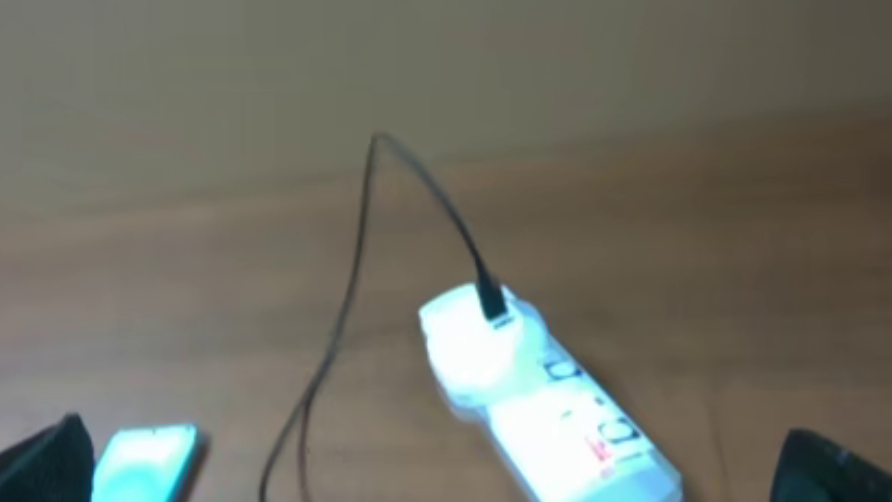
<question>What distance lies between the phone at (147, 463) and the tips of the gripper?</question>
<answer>43.3 cm</answer>
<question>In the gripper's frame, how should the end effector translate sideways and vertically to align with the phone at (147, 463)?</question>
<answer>left by 18.9 cm, down by 27.5 cm</answer>
